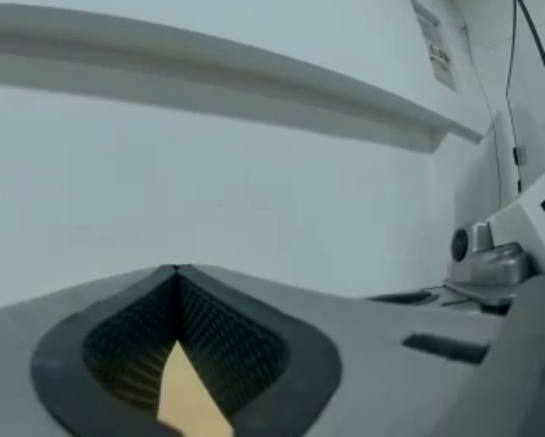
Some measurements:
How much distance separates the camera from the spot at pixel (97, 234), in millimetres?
555 mm
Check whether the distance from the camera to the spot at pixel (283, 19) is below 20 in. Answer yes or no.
no
